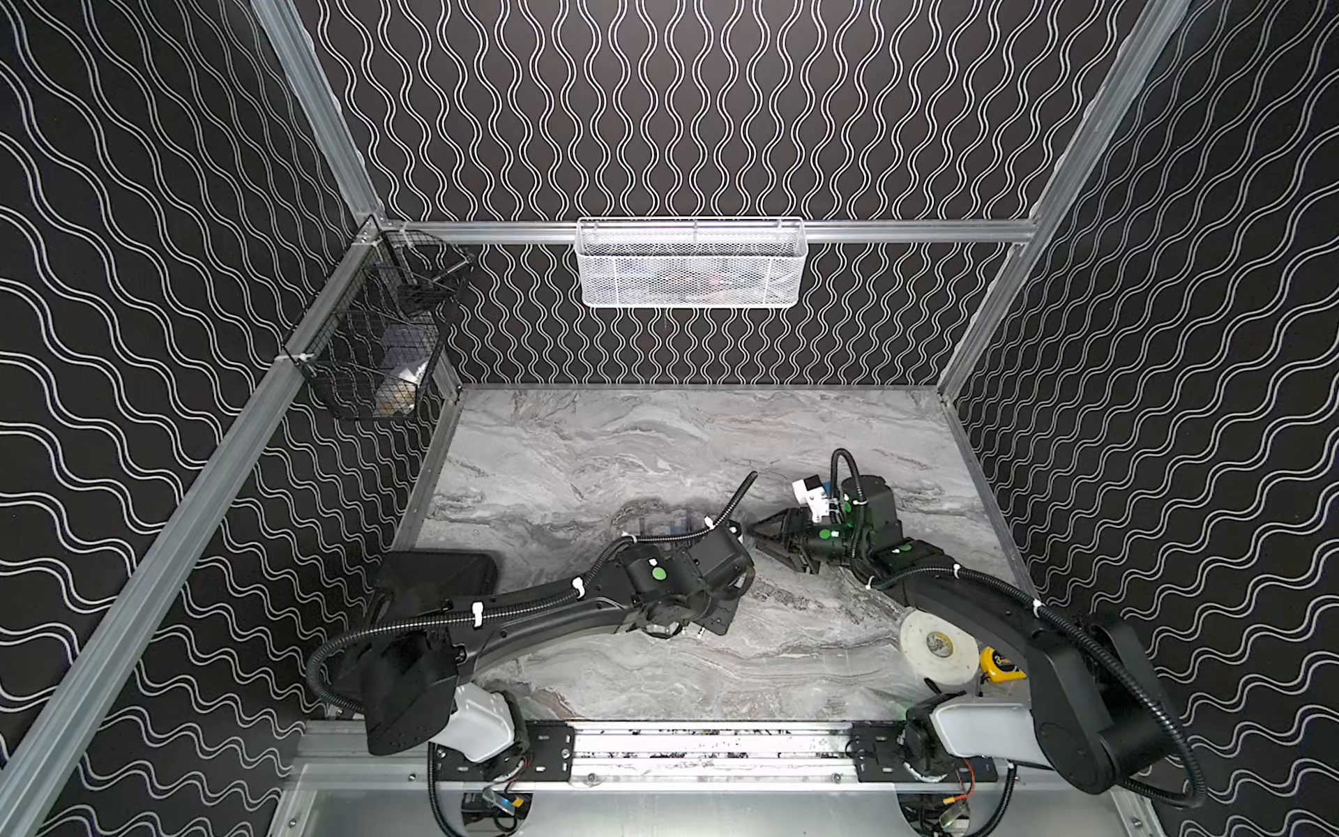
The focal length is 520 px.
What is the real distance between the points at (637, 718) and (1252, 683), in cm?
75.4
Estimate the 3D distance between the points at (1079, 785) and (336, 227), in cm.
119.2
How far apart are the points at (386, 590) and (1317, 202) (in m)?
1.288
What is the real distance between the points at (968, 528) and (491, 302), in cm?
105.9
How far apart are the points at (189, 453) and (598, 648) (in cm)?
59.8
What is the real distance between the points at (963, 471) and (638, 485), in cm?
67.7
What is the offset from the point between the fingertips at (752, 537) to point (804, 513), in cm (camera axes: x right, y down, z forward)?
6.6, -4.8, -7.4
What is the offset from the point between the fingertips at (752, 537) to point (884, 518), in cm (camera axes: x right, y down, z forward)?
15.2, -5.3, -15.2
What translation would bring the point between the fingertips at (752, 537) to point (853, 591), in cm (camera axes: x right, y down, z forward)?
19.0, 10.9, 7.8
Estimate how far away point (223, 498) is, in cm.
59.3
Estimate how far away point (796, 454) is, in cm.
111.6
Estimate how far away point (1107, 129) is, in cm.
80.7
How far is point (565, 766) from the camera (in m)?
0.747
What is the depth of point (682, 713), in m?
0.797
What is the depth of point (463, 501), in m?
1.036
